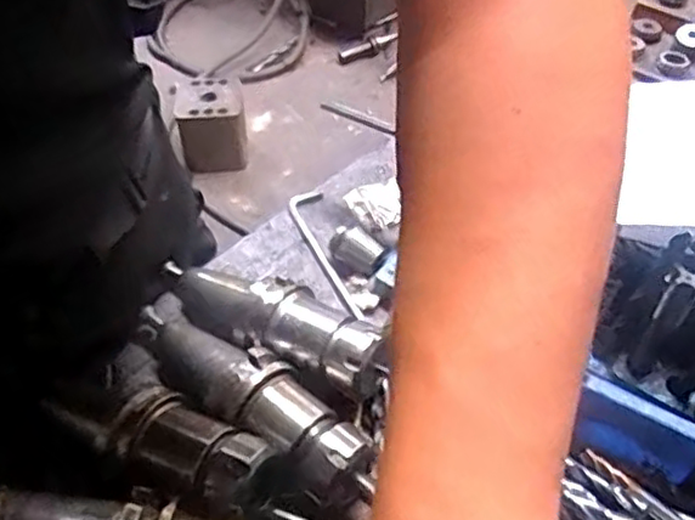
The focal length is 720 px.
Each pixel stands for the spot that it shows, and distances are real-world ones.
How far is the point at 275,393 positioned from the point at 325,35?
1.89 m

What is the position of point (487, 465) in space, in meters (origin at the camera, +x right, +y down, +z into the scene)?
(0.039, 0.058, 0.201)

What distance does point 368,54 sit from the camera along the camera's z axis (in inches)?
83.46

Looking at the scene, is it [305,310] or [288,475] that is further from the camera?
[305,310]

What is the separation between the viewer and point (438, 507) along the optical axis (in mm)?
202

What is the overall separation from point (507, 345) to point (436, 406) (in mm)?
27

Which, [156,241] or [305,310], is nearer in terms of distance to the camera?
[305,310]

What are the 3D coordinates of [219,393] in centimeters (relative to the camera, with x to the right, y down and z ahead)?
(-8.1, 8.4, 45.6)

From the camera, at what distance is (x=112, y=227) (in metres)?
0.42

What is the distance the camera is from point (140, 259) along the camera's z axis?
1.720 ft

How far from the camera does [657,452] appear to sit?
39.3cm

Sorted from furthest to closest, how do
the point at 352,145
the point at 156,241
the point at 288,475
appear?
the point at 352,145 > the point at 156,241 > the point at 288,475

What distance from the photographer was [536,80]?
20.7 centimetres

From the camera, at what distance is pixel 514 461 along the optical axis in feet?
0.66

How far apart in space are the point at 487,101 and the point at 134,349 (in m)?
0.38

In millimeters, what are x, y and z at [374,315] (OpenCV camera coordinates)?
(21, 43, 554)

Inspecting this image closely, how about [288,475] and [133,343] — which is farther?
[133,343]

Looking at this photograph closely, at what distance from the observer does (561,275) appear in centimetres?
20.7

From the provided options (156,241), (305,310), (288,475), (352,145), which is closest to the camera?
(288,475)

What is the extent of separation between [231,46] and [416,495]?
2.14m

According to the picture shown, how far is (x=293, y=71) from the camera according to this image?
6.877 ft

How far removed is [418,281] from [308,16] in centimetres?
211.3

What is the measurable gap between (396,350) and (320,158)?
68.00 inches
